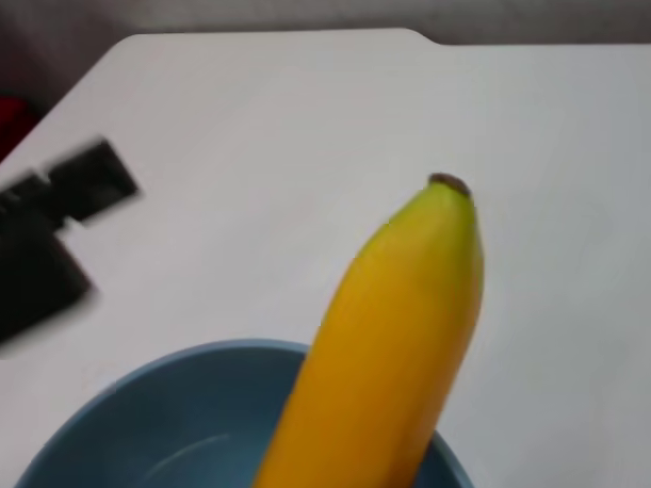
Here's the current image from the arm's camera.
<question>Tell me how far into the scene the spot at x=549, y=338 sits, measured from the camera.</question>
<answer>13.4 inches</answer>
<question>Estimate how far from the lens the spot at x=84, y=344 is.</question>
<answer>18.7 inches</answer>
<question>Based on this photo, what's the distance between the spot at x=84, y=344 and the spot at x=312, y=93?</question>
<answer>11.0 inches</answer>
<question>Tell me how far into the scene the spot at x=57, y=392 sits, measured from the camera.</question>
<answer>17.9 inches</answer>
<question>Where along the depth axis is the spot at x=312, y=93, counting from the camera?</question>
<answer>22.4 inches</answer>
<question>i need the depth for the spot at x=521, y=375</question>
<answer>13.1 inches</answer>
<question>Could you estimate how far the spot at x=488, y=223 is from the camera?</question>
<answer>15.8 inches</answer>
